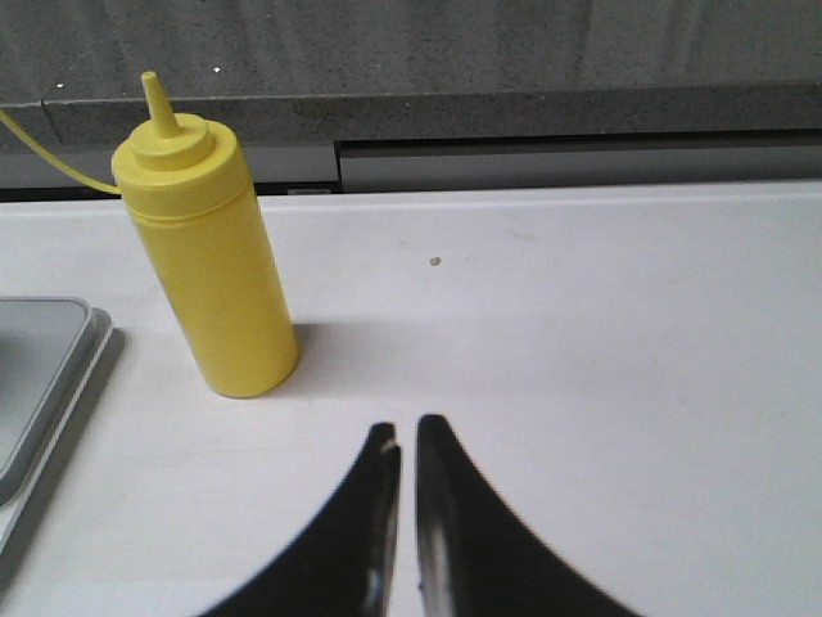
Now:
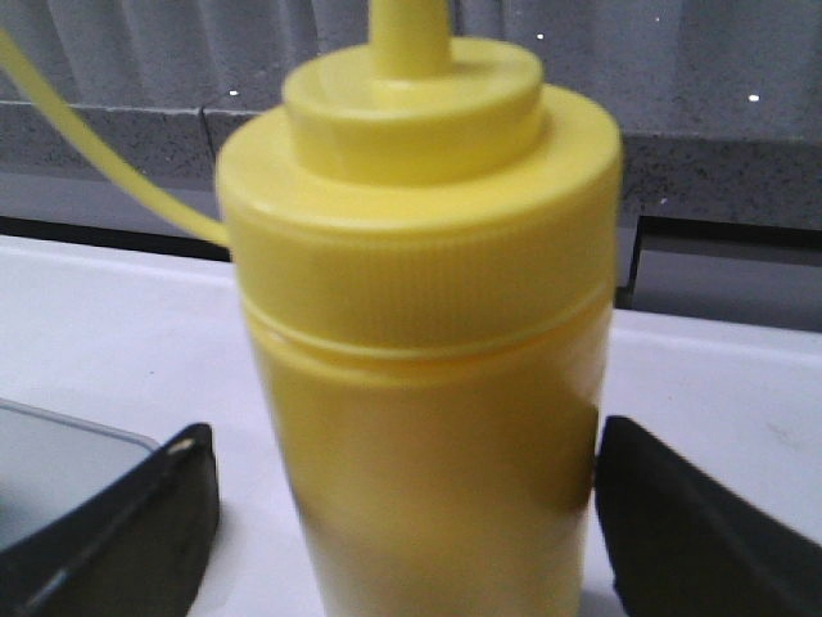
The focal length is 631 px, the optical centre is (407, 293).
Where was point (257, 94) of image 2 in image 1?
[77, 85]
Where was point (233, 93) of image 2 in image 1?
[59, 85]
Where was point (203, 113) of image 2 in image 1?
[44, 104]
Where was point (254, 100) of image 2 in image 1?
[78, 91]
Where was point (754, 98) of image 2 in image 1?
[378, 66]
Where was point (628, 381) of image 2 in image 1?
[334, 232]
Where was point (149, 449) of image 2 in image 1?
[76, 302]
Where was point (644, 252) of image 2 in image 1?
[342, 160]
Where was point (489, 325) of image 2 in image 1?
[203, 204]
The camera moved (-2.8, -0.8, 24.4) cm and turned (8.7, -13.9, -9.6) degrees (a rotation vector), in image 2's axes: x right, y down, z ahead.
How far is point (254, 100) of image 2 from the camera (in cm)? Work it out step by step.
Same point in image 1: (78, 91)
Lens distortion: small
With the camera's turn undone = (78, 91) rotated by (-8.7, 13.9, 9.6) degrees = (287, 171)
Shift in y = 171 - 100 = 71 px
Pixels from centre = 171 - 293 = -122 px
Depth = (focal length * move down - pixels from centre * move ahead) / shift = (631 * (-0.8) - (-122) * 24.4) / 71 = (-504.8 - (-2976.8)) / 71 = 2472 / 71 = 34.8 cm
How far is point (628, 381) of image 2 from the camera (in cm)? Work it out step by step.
Same point in image 1: (334, 232)
Lens distortion: small
With the camera's turn undone = (334, 232) rotated by (-8.7, 13.9, 9.6) degrees = (491, 330)
Shift in x = 491 - 628 = -137 px
Pixels from centre = 491 - 407 = 84 px
Depth = (focal length * move right - pixels from centre * move ahead) / shift = (631 * (-2.8) - 84 * 24.4) / (-137) = (-1766.8 - 2049.6) / (-137) = -3816.4 / (-137) = 27.9 cm
